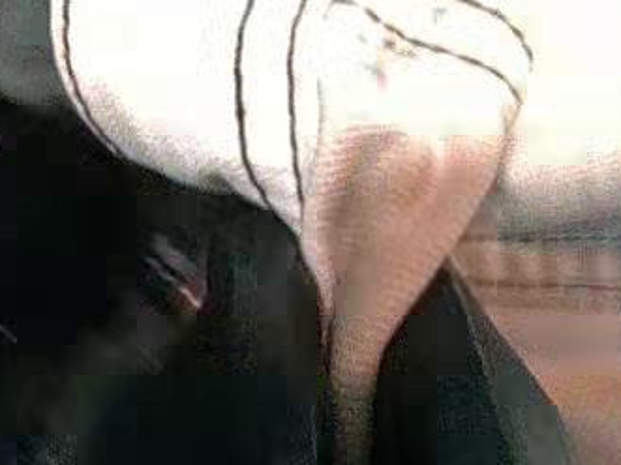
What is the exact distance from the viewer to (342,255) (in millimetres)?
72

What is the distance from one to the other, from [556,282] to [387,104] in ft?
0.124

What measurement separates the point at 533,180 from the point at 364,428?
0.118ft

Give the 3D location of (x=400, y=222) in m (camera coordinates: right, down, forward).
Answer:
(0.008, -0.001, 0.071)

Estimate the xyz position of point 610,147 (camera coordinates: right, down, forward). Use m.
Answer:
(0.033, -0.009, 0.086)

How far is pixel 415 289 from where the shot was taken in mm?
69

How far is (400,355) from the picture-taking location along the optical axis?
68 mm

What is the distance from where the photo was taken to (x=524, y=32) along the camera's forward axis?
8.3 cm

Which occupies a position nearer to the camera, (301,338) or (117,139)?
(301,338)

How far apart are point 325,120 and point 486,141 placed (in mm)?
16

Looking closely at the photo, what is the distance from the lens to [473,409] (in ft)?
0.205

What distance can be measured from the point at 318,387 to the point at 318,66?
0.032 meters

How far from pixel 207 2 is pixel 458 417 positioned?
0.049 meters

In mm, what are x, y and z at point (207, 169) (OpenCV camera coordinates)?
(-12, -7, 88)

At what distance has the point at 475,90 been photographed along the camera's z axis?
7.7 cm

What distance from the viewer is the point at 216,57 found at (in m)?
0.081

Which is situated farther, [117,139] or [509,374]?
[117,139]

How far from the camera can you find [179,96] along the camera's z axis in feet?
0.276

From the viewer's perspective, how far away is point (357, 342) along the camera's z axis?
69 mm
